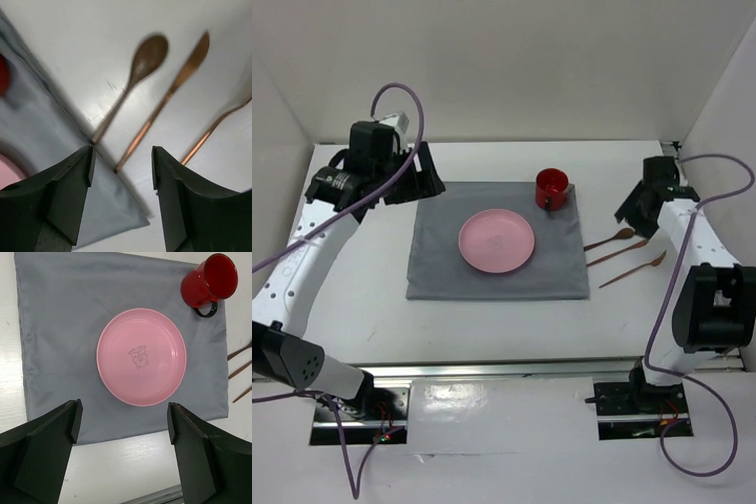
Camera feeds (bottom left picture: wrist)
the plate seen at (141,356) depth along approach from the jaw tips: 247 millimetres
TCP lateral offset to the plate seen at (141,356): 25 millimetres right
